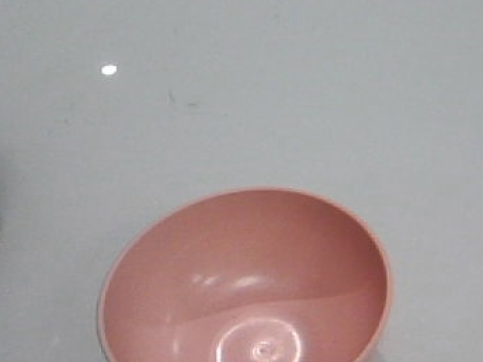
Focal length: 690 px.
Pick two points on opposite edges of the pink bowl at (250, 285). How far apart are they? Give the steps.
True size ≈ 13.0 cm
Opposite edges: (107, 356), (381, 245)
Size in pixels = √((381 - 107)² + (356 - 245)²) = 296 px
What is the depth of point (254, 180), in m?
0.461
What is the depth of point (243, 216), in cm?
36.9
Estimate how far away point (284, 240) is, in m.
0.370
